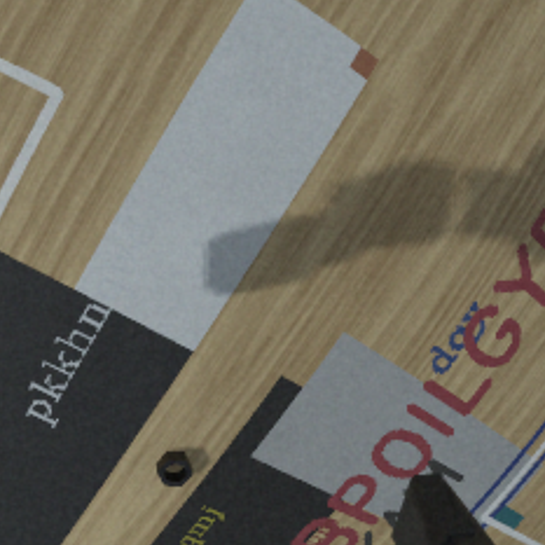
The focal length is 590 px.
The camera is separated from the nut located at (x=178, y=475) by 17.0 centimetres.
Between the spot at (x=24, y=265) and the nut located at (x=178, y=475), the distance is 7.9 centimetres.
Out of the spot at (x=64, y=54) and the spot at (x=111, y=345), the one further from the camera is the spot at (x=111, y=345).
